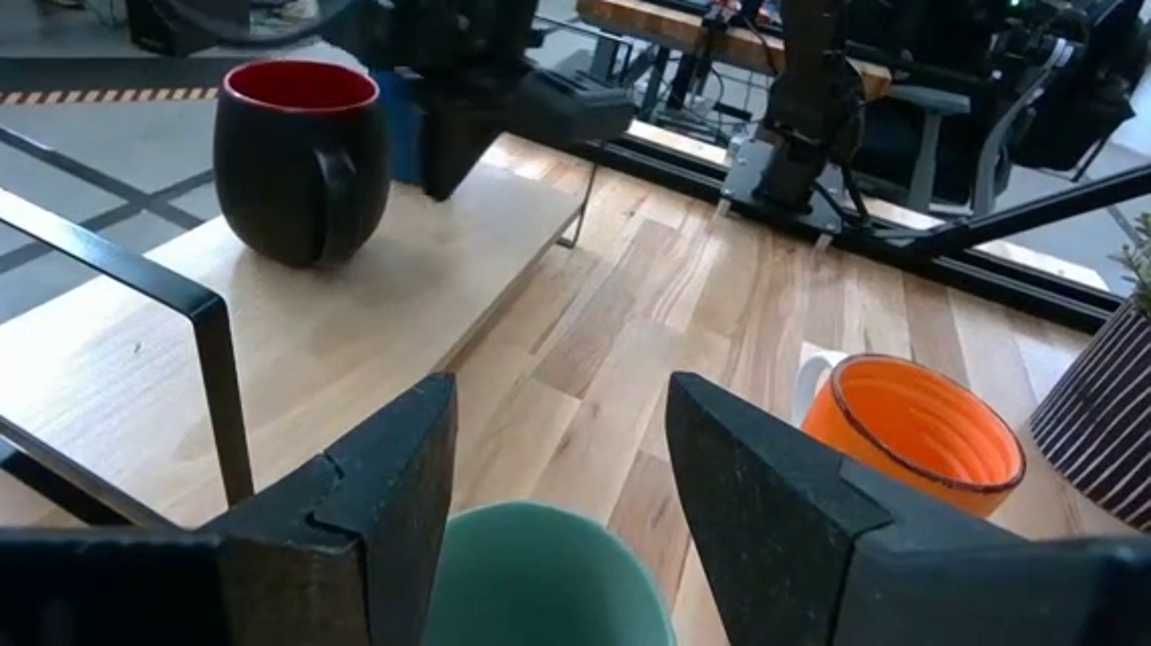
Operator: If x were measured leftward from the right edge, which of the orange mug @ (890, 411) and the image centre would have the higher x, the object or the centre?
Robot: the centre
Operator: Of the statements the teal green ceramic mug @ (544, 584) is nearer or the dark mug @ (298, 135) is nearer, regarding closeness to the lens, which one holds?
Robot: the teal green ceramic mug is nearer
Operator: With columns numbered from the right edge, is the column shift that would bring the dark mug @ (298, 135) to the centre positive or negative?
Robot: negative
Operator: If a flashlight at the teal green ceramic mug @ (544, 584) were aimed straight at the orange mug @ (890, 411), which way across the photo would its beam point, right or left?
Robot: right
Operator: Compared with the right side of the image, does the left side show less or more of the dark mug @ (298, 135)?
Robot: more
